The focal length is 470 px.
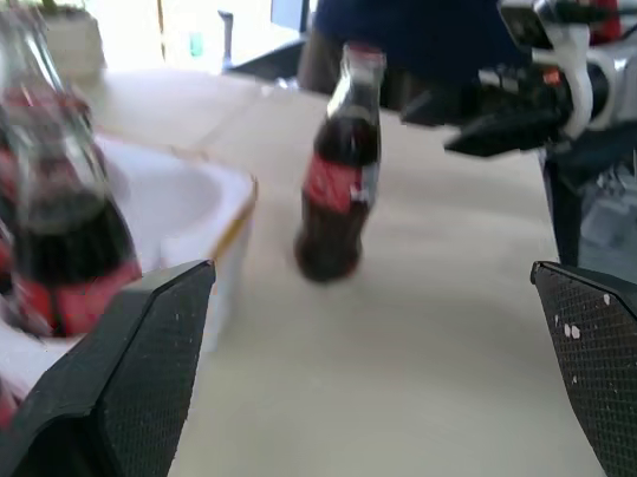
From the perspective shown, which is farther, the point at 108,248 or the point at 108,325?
the point at 108,248

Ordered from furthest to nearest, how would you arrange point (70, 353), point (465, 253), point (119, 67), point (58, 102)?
1. point (119, 67)
2. point (465, 253)
3. point (58, 102)
4. point (70, 353)

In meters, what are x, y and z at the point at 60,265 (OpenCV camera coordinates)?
(-0.103, 0.011, 0.188)

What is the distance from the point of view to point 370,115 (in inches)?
12.17

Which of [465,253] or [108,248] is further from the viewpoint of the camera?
[465,253]

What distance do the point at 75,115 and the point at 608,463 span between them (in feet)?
0.602

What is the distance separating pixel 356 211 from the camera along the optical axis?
1.090 feet

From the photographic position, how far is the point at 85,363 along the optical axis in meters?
0.062

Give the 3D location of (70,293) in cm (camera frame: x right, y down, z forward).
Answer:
(-10.2, 2.3, 19.3)

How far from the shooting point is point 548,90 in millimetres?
330

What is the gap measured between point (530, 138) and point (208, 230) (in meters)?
0.225

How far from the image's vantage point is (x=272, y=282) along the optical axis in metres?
0.367

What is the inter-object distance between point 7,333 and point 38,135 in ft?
0.278

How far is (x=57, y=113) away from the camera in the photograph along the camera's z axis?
165 mm

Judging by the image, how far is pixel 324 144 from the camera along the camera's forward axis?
32.2 centimetres

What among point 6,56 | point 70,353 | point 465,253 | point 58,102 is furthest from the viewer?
point 465,253

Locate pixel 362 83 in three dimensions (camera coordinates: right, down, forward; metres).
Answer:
(0.028, -0.100, 0.298)

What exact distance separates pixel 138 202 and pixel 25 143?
4.71 inches

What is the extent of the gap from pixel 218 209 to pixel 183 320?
188mm

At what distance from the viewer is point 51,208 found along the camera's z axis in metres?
0.180

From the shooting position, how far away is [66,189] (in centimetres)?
18.0

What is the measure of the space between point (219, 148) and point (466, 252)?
0.294 meters

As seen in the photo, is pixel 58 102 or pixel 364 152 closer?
pixel 58 102
